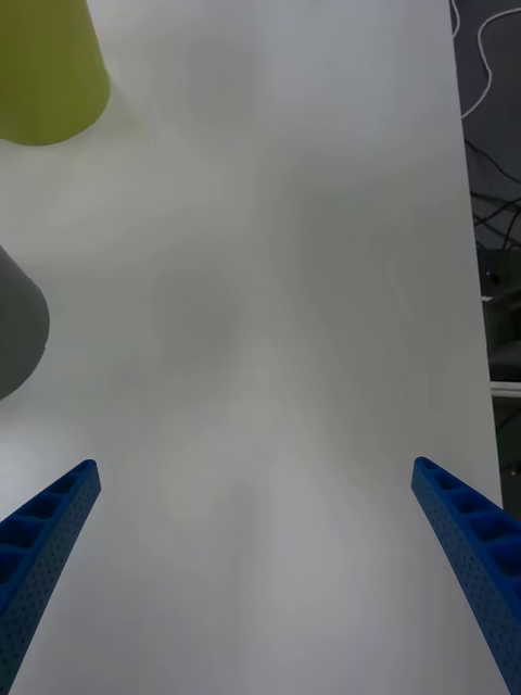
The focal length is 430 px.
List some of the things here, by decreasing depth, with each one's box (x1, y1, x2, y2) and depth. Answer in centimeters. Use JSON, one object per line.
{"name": "black cable", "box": [470, 190, 520, 211], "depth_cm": 139.2}
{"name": "yellow-green cup", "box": [0, 0, 110, 144], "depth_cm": 43.9}

